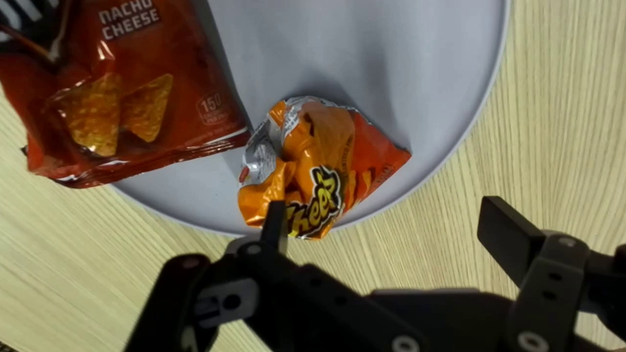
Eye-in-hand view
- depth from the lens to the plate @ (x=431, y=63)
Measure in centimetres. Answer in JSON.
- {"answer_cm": 20.8}
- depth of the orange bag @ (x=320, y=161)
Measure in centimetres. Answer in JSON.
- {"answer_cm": 17.1}
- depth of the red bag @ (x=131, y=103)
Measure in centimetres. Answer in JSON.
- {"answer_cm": 17.4}
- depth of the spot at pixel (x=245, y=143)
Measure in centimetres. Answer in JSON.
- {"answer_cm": 22.6}
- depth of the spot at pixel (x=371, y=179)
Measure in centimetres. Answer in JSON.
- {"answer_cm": 21.5}
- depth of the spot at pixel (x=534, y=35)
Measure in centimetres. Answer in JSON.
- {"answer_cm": 20.5}
